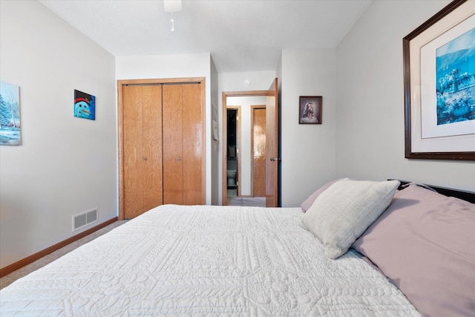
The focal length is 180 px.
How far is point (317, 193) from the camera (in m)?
1.38
